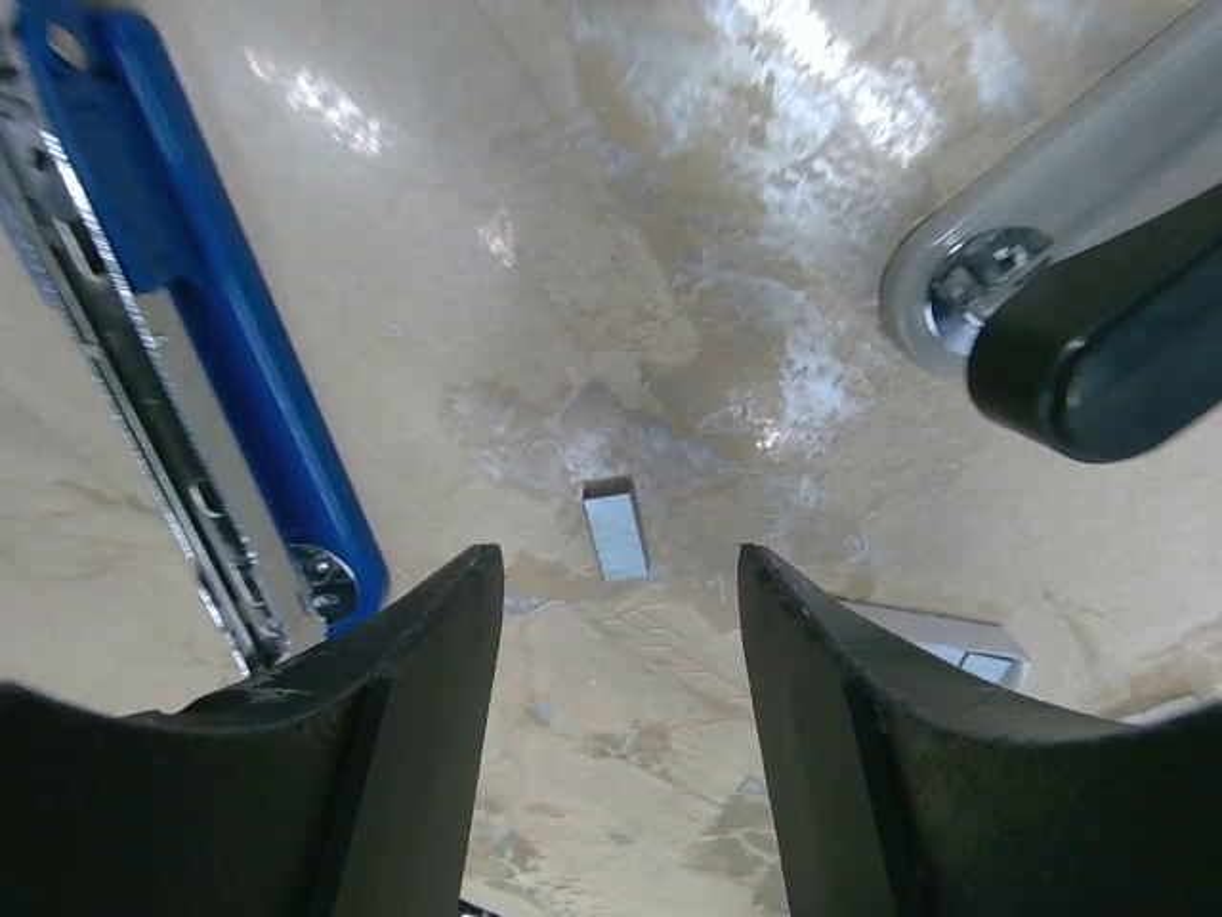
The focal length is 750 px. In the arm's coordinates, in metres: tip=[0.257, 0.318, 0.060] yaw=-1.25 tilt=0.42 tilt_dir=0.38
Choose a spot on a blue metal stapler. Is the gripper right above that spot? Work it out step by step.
Blue metal stapler: at (117, 211)
Going straight down, the gripper lands at: (625, 462)
Gap right in the image ≈ -0.093 m
Gap up in the image ≈ 0.065 m
Image right, in the arm's axes = (cos(yaw), sin(yaw)) = (cos(-1.25), sin(-1.25)) = (0.315, -0.949)
Image up, in the arm's axes = (-sin(yaw), cos(yaw)) = (0.949, 0.315)
Move = gap right × image right + gap up × image up = -0.093 × (0.315, -0.949) + 0.065 × (0.949, 0.315) = (0.032, 0.109) m
Goal = tip + move = (0.257, 0.318) + (0.032, 0.109) = (0.289, 0.427) m
Length of the move = √(0.032² + 0.109²) = 0.114 m
Lined up (within 0.02 m)? 0.114 ≥ 0.02, so no
